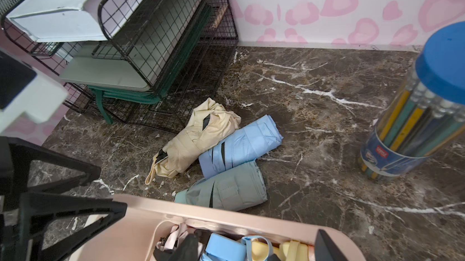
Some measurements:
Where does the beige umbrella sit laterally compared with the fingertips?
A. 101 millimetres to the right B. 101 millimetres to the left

B

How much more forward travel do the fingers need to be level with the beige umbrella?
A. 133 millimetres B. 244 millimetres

B

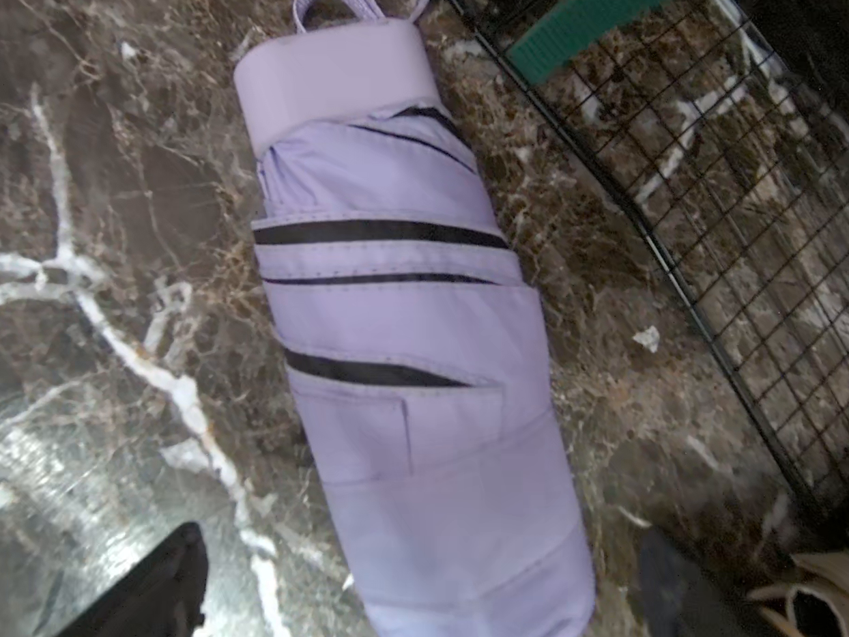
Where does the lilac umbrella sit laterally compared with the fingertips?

4 millimetres to the left.

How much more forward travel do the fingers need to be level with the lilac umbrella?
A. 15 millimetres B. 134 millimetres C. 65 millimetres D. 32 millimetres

D

